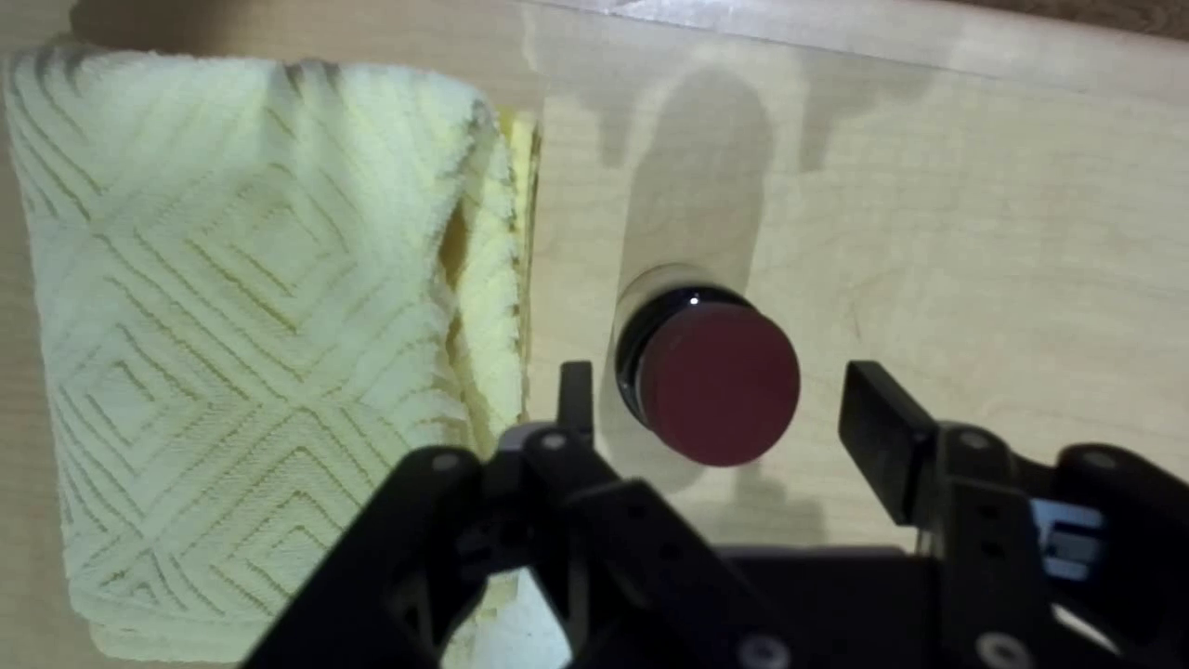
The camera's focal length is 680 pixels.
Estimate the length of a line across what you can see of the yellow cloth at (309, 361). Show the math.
Real size ≈ 15.8 cm
Endpoints: (42, 349), (522, 371)
Apparent size = √((522 - 42)² + (371 - 349)²) = 481 px
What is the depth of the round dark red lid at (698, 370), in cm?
16.4
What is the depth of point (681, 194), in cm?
24.6
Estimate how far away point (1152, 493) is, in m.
0.108
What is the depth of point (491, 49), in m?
0.237
